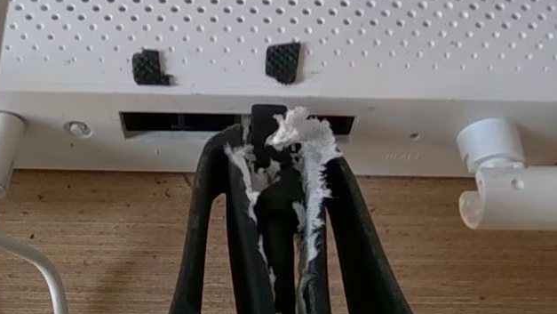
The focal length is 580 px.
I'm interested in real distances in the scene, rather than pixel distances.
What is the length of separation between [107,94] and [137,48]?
1.3 cm

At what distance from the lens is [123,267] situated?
0.453 ft

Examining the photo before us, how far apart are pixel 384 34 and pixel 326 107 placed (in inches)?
0.87

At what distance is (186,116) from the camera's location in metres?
0.136

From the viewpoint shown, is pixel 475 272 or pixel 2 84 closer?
pixel 2 84

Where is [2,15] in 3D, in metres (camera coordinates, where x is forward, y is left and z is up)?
(0.128, 0.063, 0.032)

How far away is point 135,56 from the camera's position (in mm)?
126

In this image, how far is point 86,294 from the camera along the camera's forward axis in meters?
0.134

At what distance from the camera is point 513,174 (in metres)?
0.130

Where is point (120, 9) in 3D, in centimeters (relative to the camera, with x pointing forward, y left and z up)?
(13.4, 3.7, 3.5)

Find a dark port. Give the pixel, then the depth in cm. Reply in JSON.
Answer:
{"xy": [173, 122], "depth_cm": 13.7}

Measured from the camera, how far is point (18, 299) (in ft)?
0.432

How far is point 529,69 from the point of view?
0.449ft

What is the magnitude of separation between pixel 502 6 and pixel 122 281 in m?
0.112

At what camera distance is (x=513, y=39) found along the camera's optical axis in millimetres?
140

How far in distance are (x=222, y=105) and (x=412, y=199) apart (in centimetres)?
6.0
